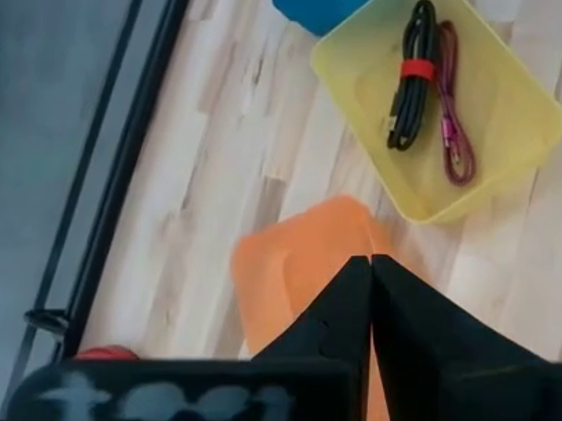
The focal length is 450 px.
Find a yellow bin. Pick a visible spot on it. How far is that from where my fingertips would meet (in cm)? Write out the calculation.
Where the fingertips would meet: pixel (373, 276), depth ≈ 11.0 cm
Yellow bin: pixel (509, 111), depth ≈ 36.9 cm
Ahead = object depth - fingertip depth = 36.9 - 11.0 = 25.9 cm
Right of the fingertips ≈ 13.7 cm
Down from the fingertips ≈ -9.0 cm
Total distance = sqrt(ahead^2 + right^2 + down^2) = sqrt(25.9^2 + 13.7^2 + (-9.0)^2) = 30.7 cm
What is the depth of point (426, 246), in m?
0.377
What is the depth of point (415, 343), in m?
0.069
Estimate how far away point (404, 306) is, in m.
0.077
